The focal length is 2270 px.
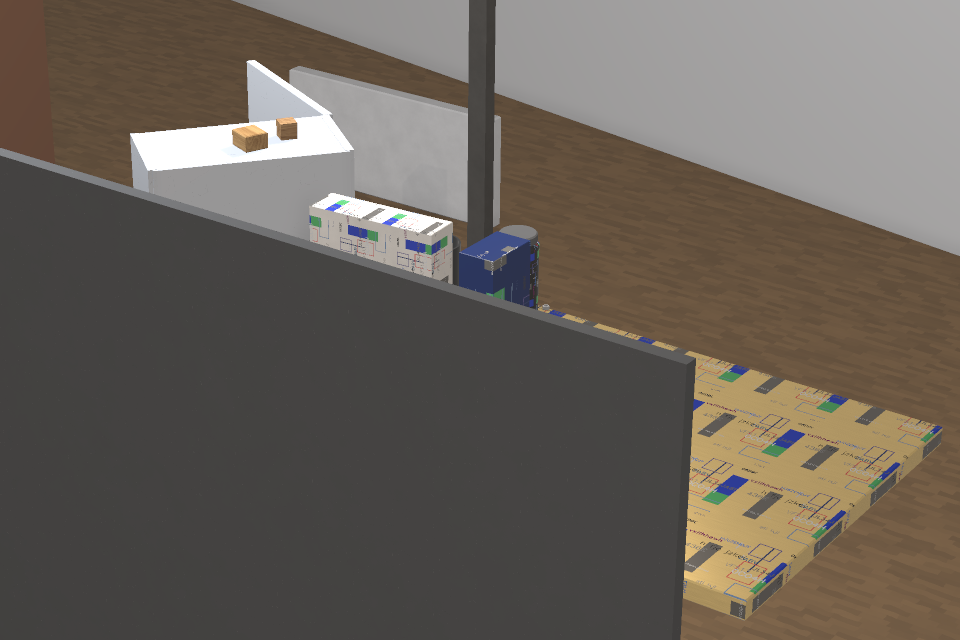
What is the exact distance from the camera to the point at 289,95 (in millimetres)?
3513

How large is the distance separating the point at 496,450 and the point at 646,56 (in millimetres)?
4130

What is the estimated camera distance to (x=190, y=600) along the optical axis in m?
3.055

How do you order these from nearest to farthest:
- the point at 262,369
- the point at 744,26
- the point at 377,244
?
the point at 262,369, the point at 377,244, the point at 744,26

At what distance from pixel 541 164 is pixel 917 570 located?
233.7 cm

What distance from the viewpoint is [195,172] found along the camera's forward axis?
3.219 metres

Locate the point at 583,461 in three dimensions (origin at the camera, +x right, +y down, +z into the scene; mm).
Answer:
(117, 159, 2560)

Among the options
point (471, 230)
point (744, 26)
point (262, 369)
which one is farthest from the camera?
point (744, 26)

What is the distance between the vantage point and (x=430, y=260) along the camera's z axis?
3.072m

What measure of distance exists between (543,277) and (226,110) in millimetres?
1552

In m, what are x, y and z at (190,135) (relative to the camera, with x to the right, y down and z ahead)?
(-0.424, -0.270, 3.329)

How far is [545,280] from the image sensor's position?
585.3cm

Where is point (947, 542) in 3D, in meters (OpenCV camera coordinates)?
(0.964, 0.459, 4.682)

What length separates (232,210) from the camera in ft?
10.696

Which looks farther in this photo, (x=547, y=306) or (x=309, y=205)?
(x=547, y=306)

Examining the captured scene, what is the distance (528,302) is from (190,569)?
680 mm

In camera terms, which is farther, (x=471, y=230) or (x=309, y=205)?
(x=471, y=230)

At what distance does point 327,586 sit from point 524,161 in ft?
12.561

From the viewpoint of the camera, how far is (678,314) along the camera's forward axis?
223.36 inches

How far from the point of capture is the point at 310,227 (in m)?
3.161

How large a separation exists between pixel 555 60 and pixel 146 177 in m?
3.802

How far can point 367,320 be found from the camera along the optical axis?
2.681 meters

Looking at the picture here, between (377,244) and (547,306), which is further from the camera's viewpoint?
(547,306)
